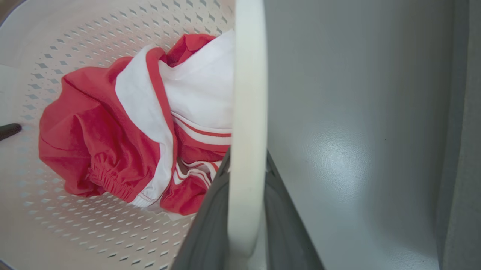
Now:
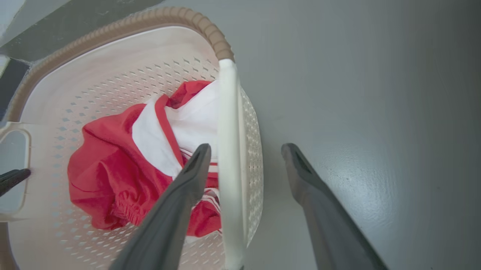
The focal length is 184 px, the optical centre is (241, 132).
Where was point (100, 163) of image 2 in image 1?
[75, 117]
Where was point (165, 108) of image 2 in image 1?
[159, 62]
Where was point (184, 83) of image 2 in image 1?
[184, 36]
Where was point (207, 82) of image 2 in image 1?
[211, 37]
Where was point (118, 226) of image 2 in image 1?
[94, 194]
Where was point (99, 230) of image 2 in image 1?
[72, 196]
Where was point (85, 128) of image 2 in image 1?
[64, 78]
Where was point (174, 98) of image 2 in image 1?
[171, 56]
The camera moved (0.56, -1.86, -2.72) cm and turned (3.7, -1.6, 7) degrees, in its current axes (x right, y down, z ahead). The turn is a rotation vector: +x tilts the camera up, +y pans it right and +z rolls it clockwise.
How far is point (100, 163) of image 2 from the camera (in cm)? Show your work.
In image 1: (75, 117)
Lens distortion: too large to triangulate
Depth by eye: about 19.4 cm
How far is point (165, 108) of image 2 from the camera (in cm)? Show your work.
In image 1: (159, 62)
Lens distortion: small
Without the rotation = (159, 62) rotated by (-3.7, 1.6, -7) degrees = (160, 86)
Parallax in y = 86 - 108 = -22 px
Pixels from centre = 86 - 132 = -46 px
Depth = (focal length * move down - pixels from centre * move ahead) / parallax = (184 * (-1.86) - (-46) * (-2.72)) / (-22) = (-342.24 - 125.12) / (-22) = -467.36 / (-22) = 21.2 cm
